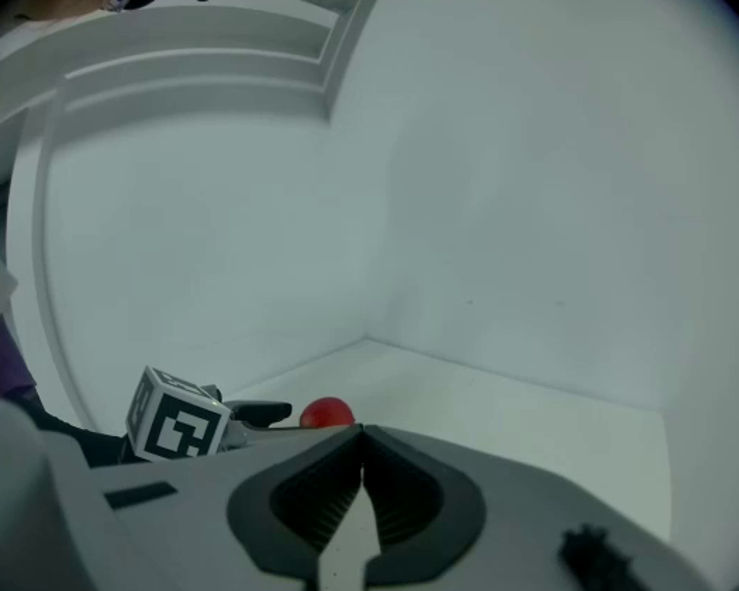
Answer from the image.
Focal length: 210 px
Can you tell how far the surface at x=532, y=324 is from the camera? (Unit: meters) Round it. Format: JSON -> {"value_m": 0.34}
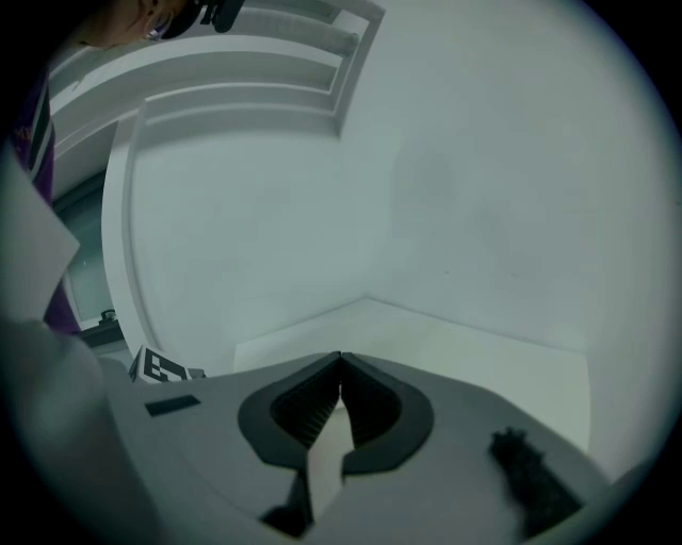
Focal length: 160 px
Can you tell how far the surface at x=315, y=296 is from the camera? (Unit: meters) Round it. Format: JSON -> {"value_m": 0.67}
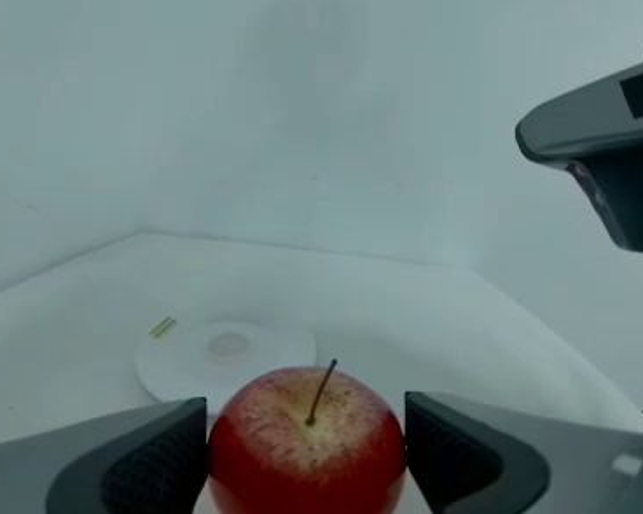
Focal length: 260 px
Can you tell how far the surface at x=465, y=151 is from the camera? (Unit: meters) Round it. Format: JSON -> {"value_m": 0.52}
